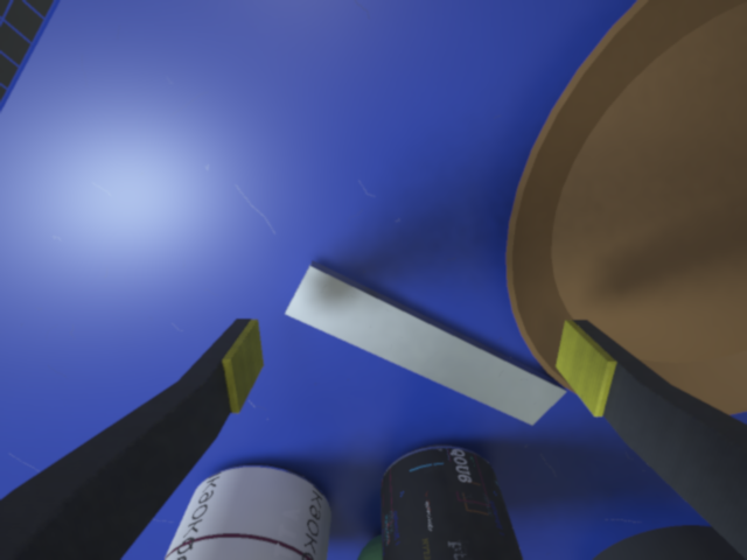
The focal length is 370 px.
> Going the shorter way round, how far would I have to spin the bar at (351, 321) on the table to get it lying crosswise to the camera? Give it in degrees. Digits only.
29
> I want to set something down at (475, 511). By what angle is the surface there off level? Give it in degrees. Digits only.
90
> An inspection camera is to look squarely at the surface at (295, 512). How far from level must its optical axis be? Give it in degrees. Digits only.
0
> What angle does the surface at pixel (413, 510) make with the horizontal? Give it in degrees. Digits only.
90
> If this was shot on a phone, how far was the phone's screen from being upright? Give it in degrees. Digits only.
64
